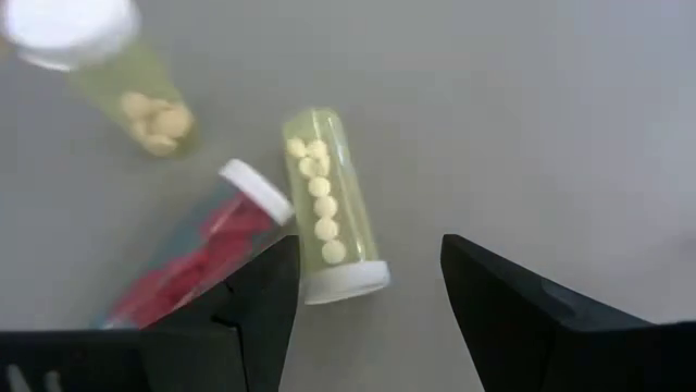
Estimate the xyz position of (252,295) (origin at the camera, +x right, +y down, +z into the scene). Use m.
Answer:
(-0.018, 0.020, 0.069)

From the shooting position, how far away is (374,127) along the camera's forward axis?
0.142 meters

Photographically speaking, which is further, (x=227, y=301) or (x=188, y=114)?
(x=188, y=114)

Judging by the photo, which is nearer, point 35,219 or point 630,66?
point 35,219

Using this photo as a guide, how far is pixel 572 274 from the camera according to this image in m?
0.124

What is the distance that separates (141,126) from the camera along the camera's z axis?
11.6 centimetres

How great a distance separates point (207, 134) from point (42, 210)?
0.063 metres

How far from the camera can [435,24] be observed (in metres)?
0.163

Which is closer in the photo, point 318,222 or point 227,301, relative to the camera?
point 227,301

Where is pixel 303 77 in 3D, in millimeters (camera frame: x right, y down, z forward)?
(-18, -49, 150)

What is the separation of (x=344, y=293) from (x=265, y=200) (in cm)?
3.7

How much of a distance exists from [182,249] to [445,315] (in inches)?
3.45

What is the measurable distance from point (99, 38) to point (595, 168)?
0.169m

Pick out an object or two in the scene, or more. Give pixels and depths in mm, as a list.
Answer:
- red vial [196,261]: 108 mm
- upright yellow-green vial [120,75]: 93 mm

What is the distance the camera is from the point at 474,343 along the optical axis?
0.086m

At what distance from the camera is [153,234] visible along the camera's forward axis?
12.3 cm

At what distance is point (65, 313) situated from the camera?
0.112 metres

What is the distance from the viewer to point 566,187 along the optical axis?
13.6 cm
